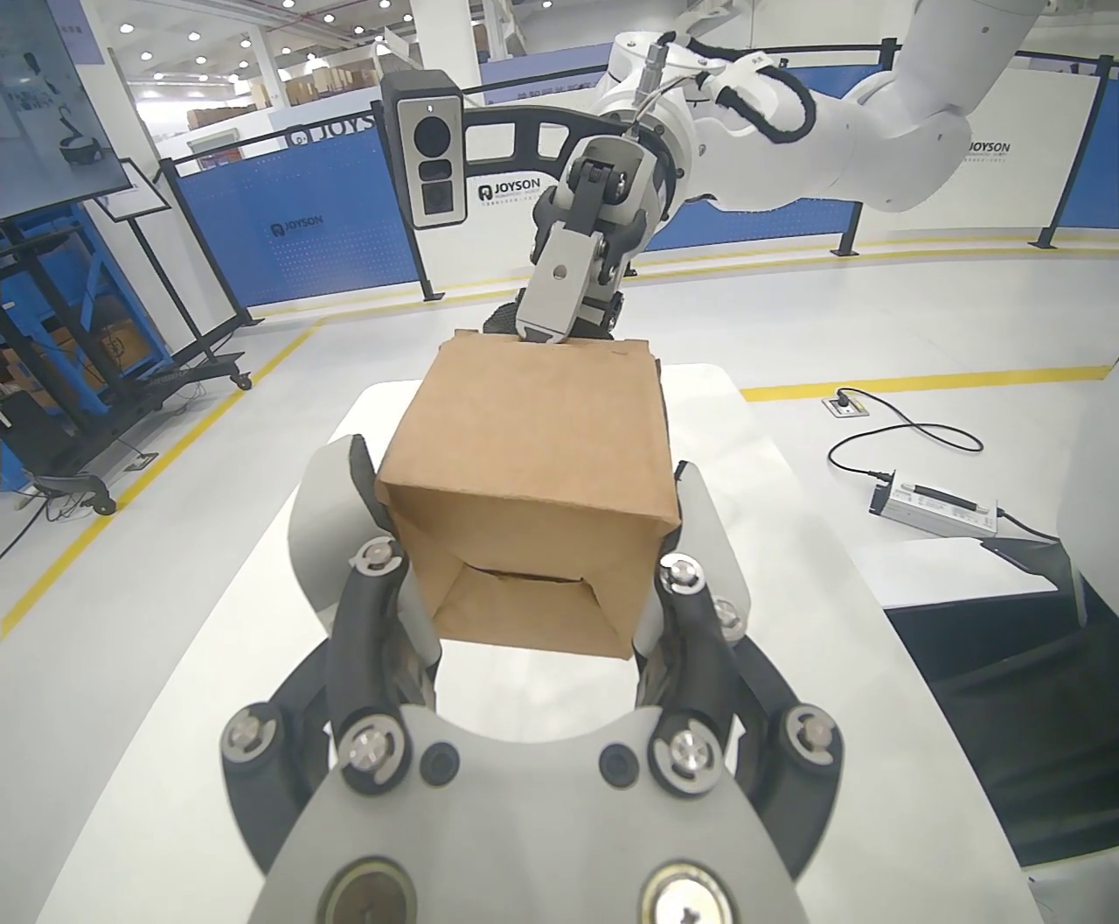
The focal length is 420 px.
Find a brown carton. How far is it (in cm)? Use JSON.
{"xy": [533, 436], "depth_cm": 12.2}
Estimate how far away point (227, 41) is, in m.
3.218
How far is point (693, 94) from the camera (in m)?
0.218
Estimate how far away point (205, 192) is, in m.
2.614
